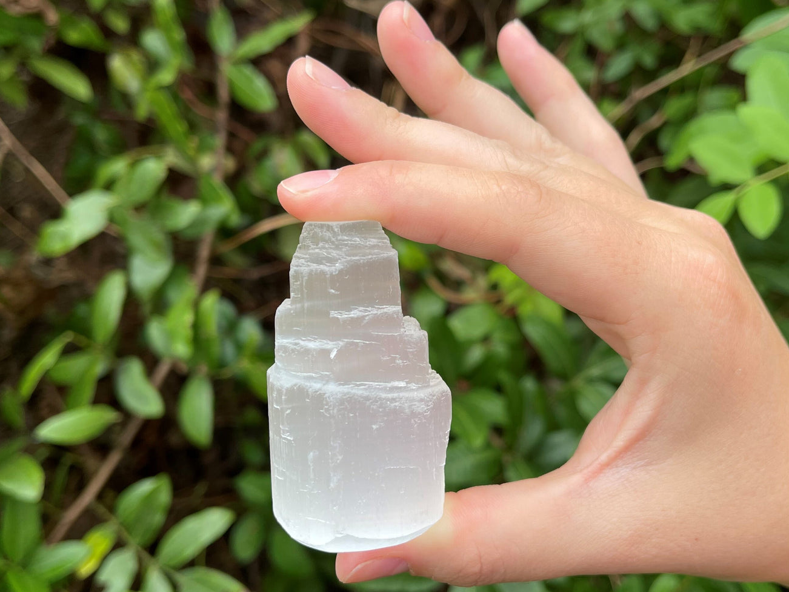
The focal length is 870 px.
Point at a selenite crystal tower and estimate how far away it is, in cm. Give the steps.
Location: (352, 398)
Endpoints: (339, 222), (365, 548)
Span in pixels = √((365 - 339)² + (548 - 222)²) = 327 px
Real span ≈ 6.9 cm
Depth = focal length · real span / span in pixels = 870 · 6.9 / 327 = 18.4 cm
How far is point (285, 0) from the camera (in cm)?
34.5
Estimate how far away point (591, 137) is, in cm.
26.5
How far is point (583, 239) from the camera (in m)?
0.176
